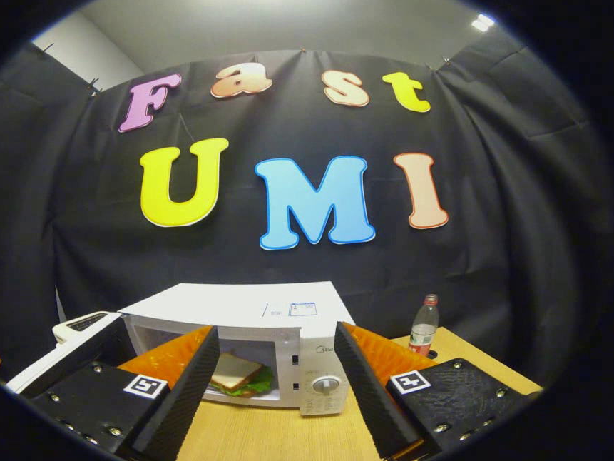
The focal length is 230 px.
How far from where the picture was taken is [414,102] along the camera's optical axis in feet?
2.451

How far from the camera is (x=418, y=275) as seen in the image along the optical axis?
667 mm

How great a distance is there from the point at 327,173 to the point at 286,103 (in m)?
0.338

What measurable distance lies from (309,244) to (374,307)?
301 millimetres

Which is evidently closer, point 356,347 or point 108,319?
point 356,347

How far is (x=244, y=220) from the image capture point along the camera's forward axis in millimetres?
645

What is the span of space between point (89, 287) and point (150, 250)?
1.182 feet

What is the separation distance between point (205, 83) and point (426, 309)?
113.9cm

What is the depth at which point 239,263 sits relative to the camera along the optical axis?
0.630m

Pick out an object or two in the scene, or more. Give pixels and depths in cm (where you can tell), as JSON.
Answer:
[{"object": "light wooden table", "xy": [257, 445]}, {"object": "white microwave oven", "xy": [257, 327], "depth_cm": 28.6}]

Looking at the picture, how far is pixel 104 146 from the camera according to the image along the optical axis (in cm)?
60.6

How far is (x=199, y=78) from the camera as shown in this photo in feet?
2.241

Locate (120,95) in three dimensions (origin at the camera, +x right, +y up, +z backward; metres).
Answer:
(-0.872, 0.774, -0.637)

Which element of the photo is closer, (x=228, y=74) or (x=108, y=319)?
(x=108, y=319)

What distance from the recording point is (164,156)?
630 mm

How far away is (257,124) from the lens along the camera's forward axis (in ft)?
2.243

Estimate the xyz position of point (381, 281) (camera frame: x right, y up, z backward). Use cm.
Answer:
(23.0, -17.4, -65.9)

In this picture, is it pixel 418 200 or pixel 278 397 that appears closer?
pixel 278 397
